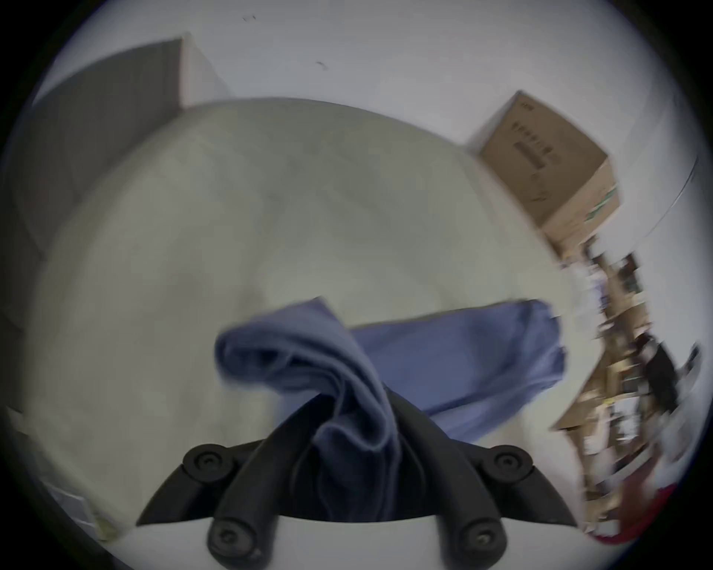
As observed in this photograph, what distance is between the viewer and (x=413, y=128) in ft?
2.458

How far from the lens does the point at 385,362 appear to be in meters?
0.191

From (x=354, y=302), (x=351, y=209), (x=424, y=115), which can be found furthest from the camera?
(x=424, y=115)

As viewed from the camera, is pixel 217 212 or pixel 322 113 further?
pixel 322 113

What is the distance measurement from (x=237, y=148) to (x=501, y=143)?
1.178 meters

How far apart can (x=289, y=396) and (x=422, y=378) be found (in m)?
0.126

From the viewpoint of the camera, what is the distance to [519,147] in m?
0.659

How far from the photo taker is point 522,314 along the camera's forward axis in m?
0.307

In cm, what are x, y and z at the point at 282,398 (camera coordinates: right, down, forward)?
(-6.6, 9.9, 16.2)

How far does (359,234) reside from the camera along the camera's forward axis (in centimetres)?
28.5

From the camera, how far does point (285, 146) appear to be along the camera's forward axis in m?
0.364

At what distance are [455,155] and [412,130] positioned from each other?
21.0cm

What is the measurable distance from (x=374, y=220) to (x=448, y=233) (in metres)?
0.150

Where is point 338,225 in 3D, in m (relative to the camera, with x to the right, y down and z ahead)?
(-0.026, -0.084, 0.282)

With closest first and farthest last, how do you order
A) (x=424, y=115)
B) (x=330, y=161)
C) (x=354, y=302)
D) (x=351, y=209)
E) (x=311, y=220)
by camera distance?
(x=354, y=302) < (x=311, y=220) < (x=351, y=209) < (x=330, y=161) < (x=424, y=115)

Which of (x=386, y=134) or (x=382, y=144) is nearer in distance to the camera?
(x=382, y=144)

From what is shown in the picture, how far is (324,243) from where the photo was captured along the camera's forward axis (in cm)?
25.9

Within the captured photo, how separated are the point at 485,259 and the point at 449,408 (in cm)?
30.7

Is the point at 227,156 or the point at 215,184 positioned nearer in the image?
the point at 215,184

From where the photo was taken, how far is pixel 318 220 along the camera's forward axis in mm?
276

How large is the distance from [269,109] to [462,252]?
715 millimetres

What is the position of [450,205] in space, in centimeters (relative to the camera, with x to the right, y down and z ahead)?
(21.2, -18.1, 42.5)

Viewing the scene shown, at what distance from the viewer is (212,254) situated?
20.4 cm
